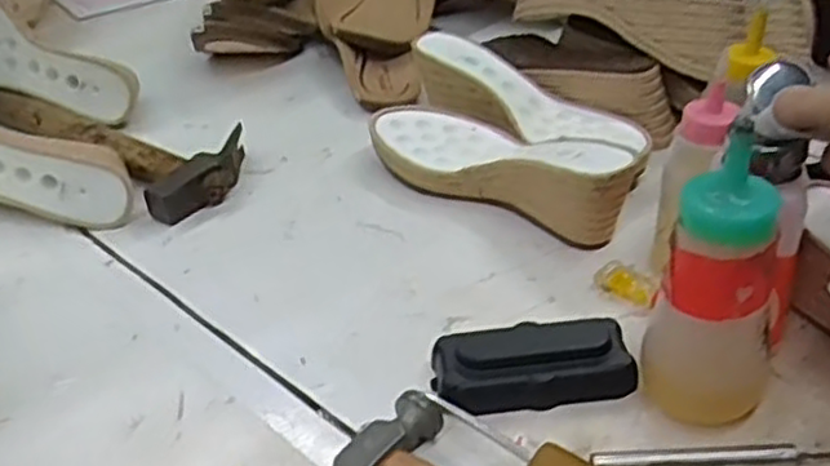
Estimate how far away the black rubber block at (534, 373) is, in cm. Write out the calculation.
Opposite edges: (431, 379), (636, 363)
Actual size ≈ 11.3 cm
Size in the image = √((636 − 431)² + (379 − 363)²) = 206 px
Focal length ≈ 850 px
Depth = focal length × actual size / size in the image = 850 × 11.3 / 206 = 46.6 cm
